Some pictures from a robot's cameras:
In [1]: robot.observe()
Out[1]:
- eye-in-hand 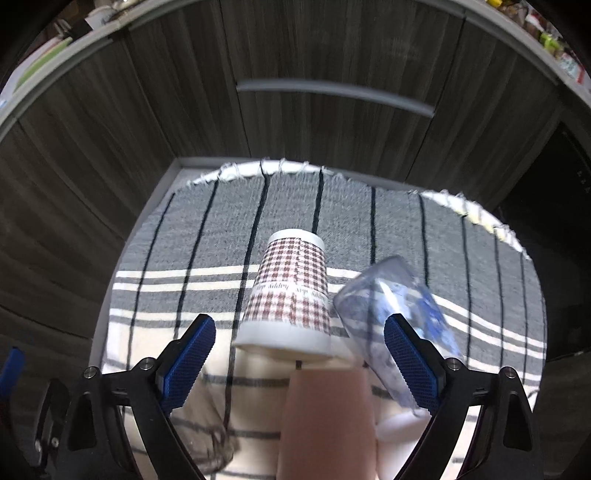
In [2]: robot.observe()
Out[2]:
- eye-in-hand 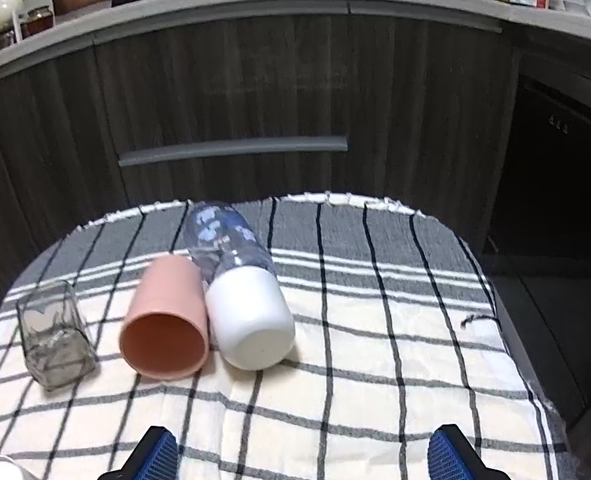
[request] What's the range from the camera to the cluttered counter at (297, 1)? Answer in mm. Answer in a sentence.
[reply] Looking through the camera, the cluttered counter at (297, 1) is about 783 mm away.
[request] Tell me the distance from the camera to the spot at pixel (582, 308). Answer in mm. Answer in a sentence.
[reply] The spot at pixel (582, 308) appears at a camera distance of 601 mm.
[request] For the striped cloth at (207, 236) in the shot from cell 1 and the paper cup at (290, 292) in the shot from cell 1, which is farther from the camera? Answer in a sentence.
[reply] As for the striped cloth at (207, 236) in the shot from cell 1 and the paper cup at (290, 292) in the shot from cell 1, the farther away is the striped cloth.
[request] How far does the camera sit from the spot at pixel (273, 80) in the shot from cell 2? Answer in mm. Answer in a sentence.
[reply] The spot at pixel (273, 80) in the shot from cell 2 appears at a camera distance of 889 mm.
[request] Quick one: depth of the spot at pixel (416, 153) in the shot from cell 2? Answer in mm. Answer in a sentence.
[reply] As far as I can tell, the spot at pixel (416, 153) in the shot from cell 2 is 973 mm from the camera.
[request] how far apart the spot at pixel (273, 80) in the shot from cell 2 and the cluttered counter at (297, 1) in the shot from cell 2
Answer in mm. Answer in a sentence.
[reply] Measured in 3D, the distance from the spot at pixel (273, 80) in the shot from cell 2 to the cluttered counter at (297, 1) in the shot from cell 2 is 198 mm.
